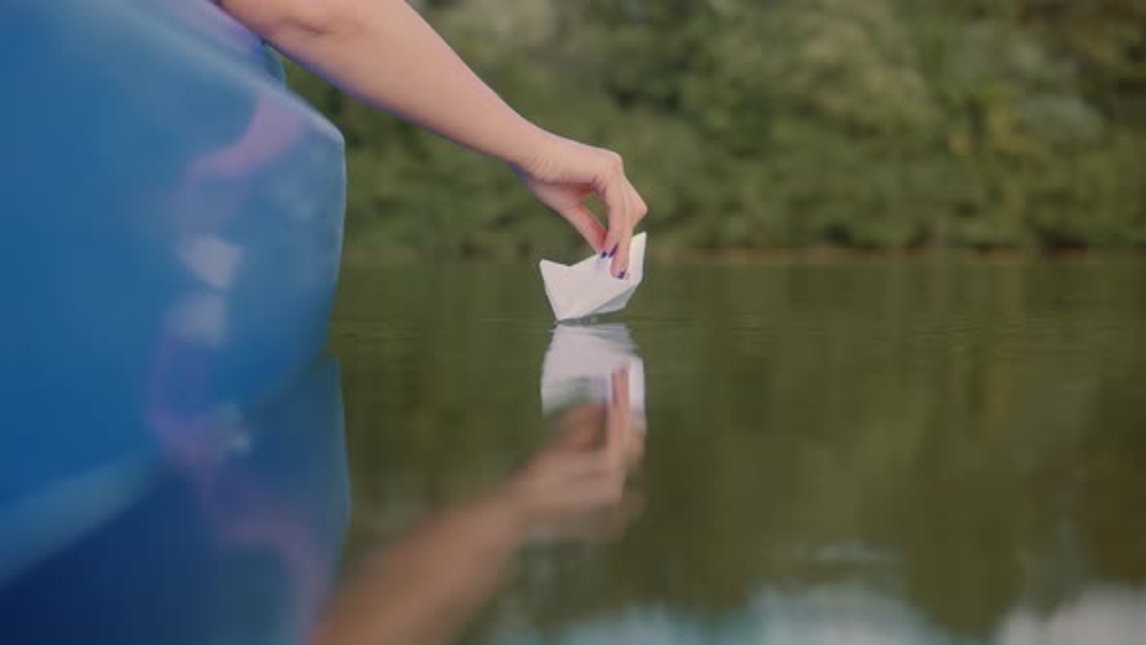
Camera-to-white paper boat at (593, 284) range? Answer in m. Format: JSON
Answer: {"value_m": 2.02}
